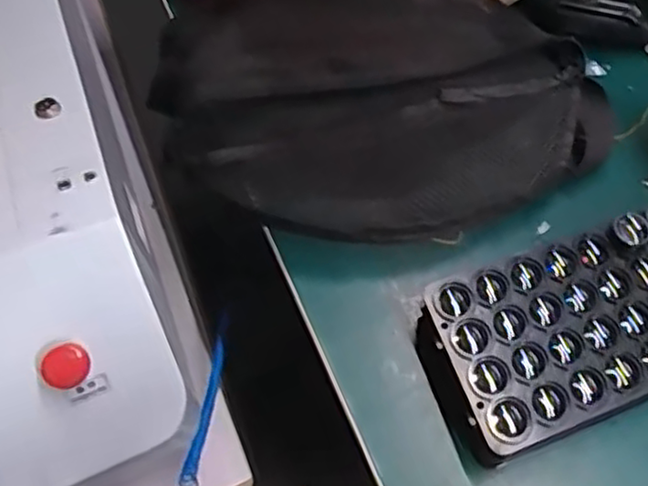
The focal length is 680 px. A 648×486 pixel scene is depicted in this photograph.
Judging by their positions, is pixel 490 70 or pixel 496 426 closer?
pixel 496 426

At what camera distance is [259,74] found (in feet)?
1.569

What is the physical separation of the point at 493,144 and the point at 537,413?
7.37 inches

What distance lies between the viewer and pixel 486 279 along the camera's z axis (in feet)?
1.309

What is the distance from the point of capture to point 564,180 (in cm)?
45.6

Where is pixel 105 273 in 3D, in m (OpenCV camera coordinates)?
(-0.145, 0.018, 0.490)

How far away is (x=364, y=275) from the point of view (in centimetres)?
44.1

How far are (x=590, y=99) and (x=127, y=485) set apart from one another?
45.2 centimetres

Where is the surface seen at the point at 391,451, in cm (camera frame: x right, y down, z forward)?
(3.9, 11.4, 39.3)

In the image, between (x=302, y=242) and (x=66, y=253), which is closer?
(x=302, y=242)

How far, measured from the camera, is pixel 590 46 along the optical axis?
529mm

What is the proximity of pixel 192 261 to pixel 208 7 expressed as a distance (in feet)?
0.790

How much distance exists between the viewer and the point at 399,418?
402 millimetres

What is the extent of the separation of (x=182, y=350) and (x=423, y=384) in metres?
0.235

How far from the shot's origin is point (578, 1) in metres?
0.520

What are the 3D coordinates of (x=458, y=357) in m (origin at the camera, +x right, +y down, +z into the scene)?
(0.074, 0.062, 0.377)

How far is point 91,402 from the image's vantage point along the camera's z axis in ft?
1.691

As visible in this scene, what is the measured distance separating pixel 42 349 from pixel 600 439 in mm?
362

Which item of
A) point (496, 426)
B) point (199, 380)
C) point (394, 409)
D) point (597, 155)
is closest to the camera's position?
point (496, 426)

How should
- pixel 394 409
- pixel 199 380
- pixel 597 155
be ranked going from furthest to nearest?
pixel 199 380 → pixel 597 155 → pixel 394 409

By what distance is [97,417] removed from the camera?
0.519 meters

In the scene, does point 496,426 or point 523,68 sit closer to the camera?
point 496,426

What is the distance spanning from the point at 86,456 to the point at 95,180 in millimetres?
193
